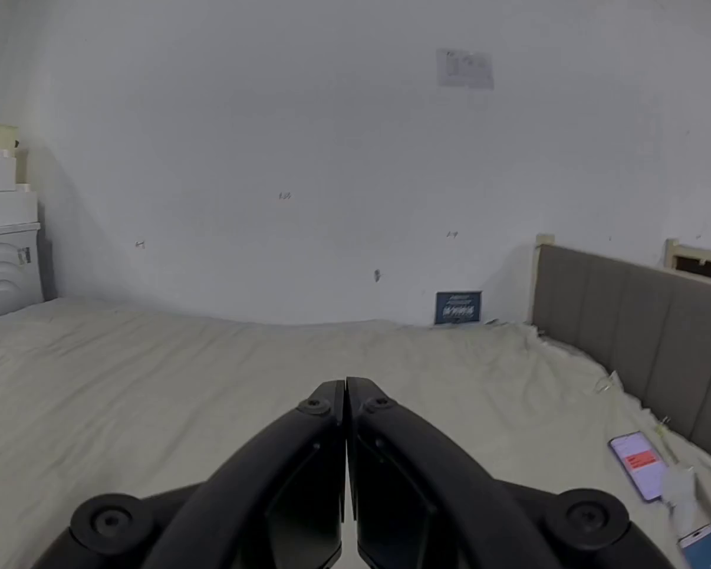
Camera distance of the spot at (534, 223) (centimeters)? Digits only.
115.3

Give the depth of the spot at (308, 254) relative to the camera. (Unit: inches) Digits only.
47.2

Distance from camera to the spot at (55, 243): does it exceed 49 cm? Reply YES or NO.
YES

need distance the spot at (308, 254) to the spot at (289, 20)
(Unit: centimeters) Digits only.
92.5

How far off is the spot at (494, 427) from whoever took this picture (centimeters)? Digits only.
58.6

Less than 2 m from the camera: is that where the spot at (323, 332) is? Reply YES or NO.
YES

